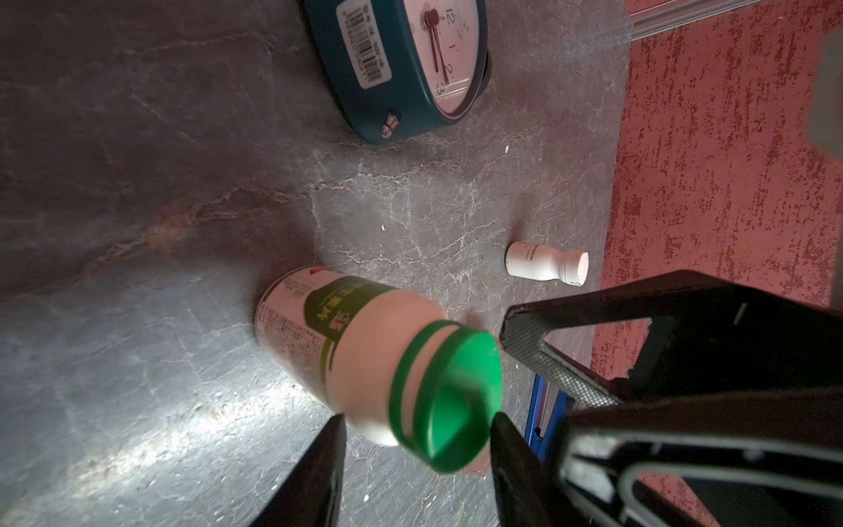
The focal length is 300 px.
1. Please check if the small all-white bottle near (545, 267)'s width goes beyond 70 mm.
no
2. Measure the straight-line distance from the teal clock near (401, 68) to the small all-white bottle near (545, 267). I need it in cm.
It's about 22.8 cm.
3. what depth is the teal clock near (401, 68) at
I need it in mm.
The depth is 124 mm.
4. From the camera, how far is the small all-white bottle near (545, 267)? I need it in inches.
It's 11.5 in away.
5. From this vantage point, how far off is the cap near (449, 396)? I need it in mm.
That's 83 mm.
